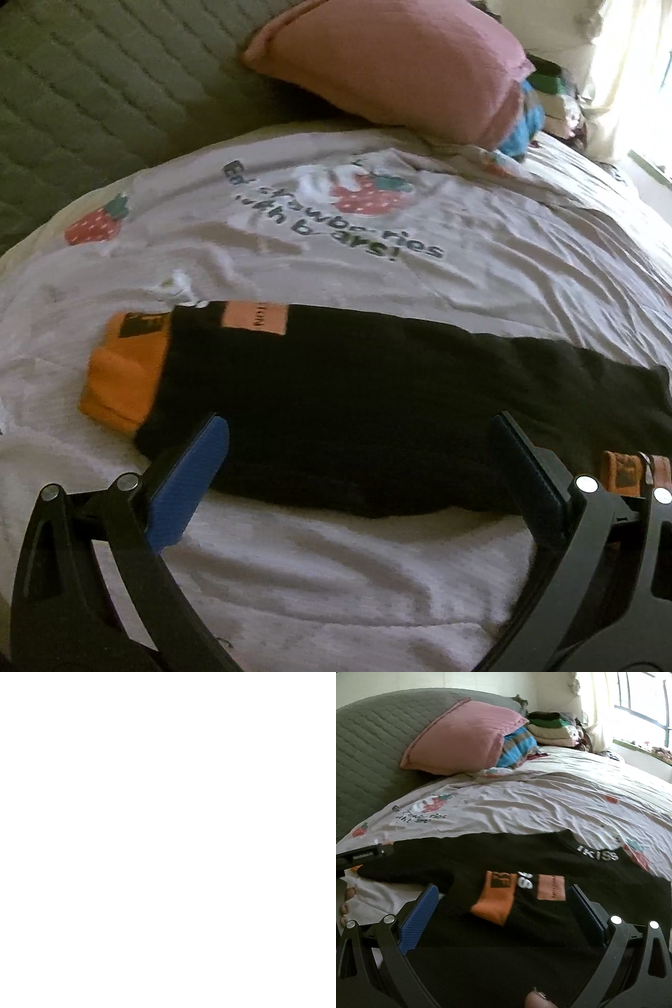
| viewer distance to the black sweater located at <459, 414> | 7.0 in. |
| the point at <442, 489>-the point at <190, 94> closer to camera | The point at <442, 489>. |
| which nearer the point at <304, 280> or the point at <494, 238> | The point at <304, 280>. |
